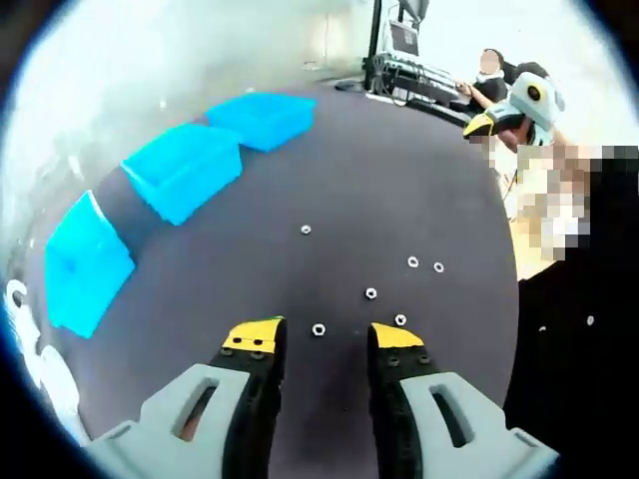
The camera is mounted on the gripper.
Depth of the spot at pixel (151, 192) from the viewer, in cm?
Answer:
14.8 cm.
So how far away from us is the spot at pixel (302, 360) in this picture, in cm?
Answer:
12.2 cm.
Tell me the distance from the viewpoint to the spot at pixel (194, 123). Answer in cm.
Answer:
40.8 cm.
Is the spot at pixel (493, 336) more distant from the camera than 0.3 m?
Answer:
No.
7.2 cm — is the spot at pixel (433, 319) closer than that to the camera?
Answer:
No.
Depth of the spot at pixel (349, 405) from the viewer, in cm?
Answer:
10.2 cm.
